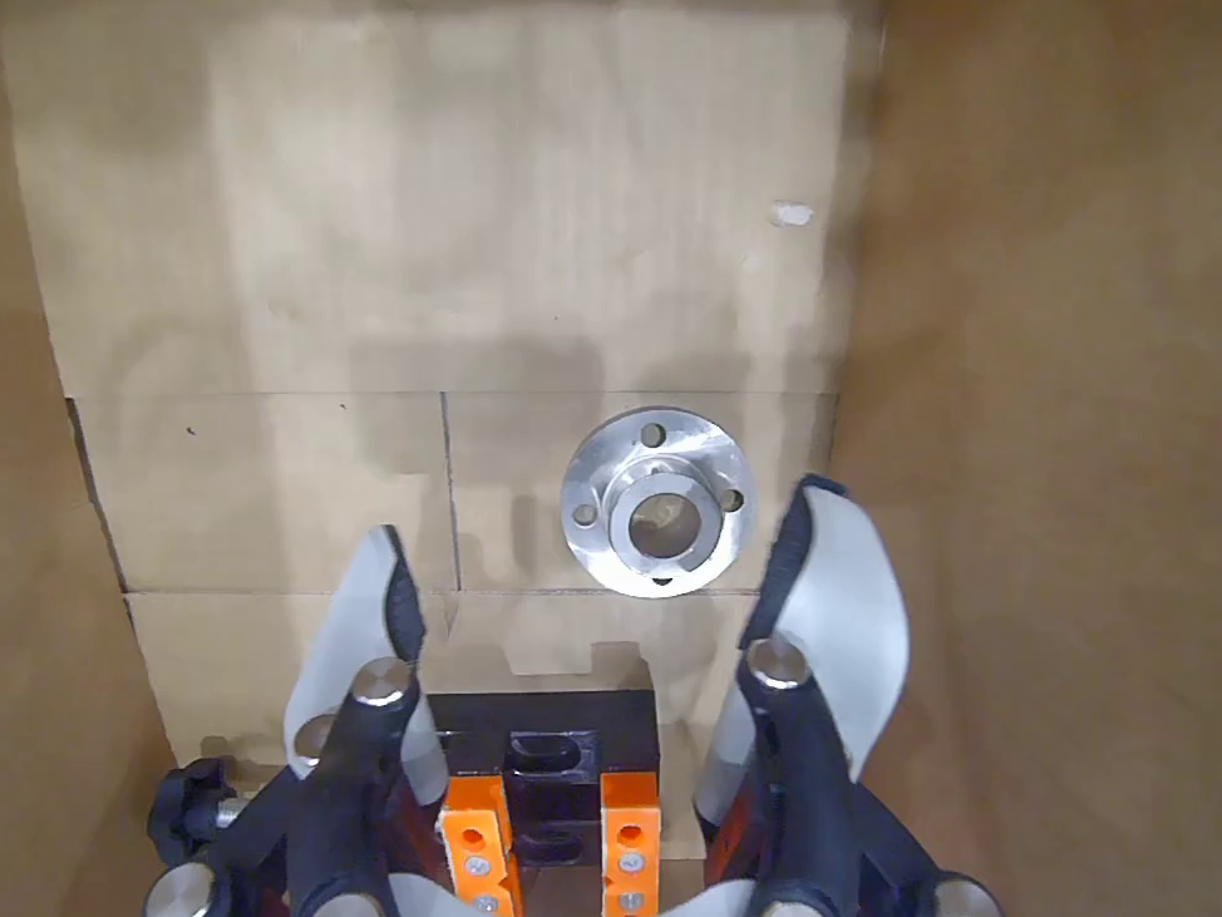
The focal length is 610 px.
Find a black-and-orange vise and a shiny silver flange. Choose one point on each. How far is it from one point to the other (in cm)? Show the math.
Black-and-orange vise: pixel (546, 749), depth ≈ 19.1 cm
Shiny silver flange: pixel (658, 513), depth ≈ 18.1 cm
Gap across the image ≈ 8.0 cm
Depth gap = 19.1 - 18.1 = 1.0 cm
Straight-line distance = √(gap across the image² + depth gap²) = √(8.0² + 1.0²) = 8.1 cm
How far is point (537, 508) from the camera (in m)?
0.183
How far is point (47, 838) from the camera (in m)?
0.166
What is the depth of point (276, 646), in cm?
20.3
